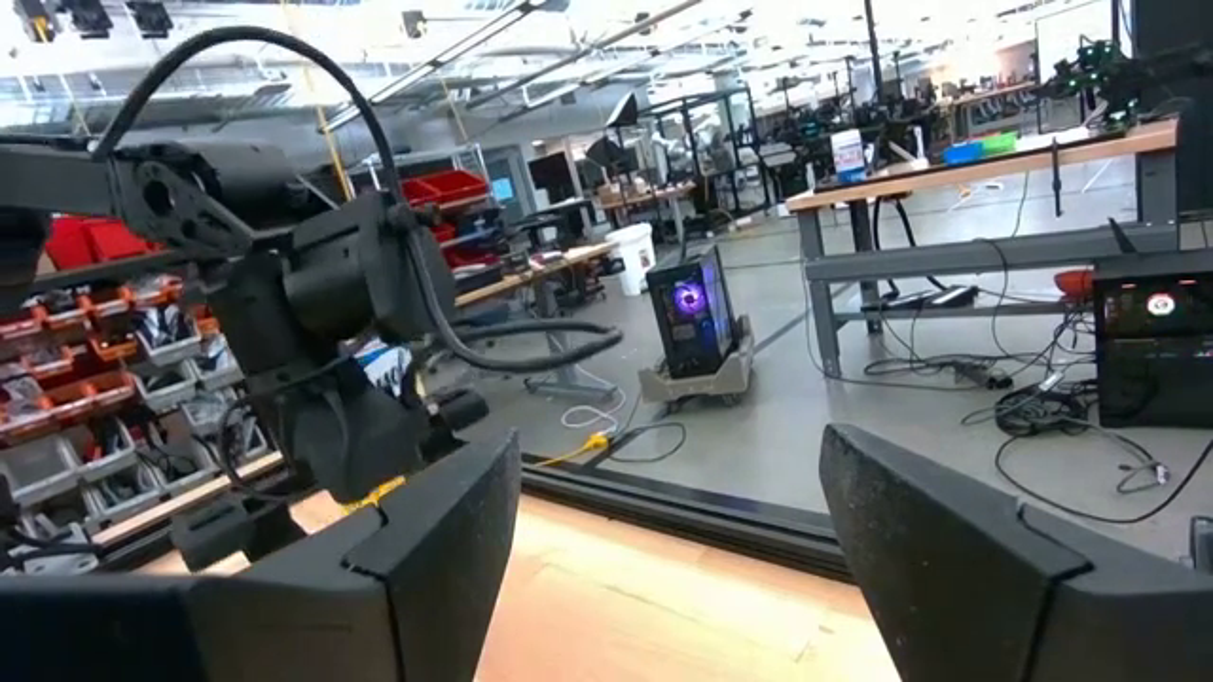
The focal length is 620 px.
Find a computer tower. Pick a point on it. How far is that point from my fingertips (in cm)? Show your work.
Where the fingertips would meet: pixel (670, 450), depth ≈ 10.9 cm
Computer tower: pixel (688, 290), depth ≈ 250.9 cm
Ahead = object depth - fingertip depth = 250.9 - 10.9 = 240.0 cm
Right of the fingertips ≈ 30.8 cm
Down from the fingertips ≈ -23.9 cm
Distance = √(ahead² + right² + down²) = √(240.0² + 30.8² + (-23.9)²) = 243.1 cm
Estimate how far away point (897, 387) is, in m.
2.382
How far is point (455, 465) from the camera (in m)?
0.087
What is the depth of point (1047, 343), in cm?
236.9
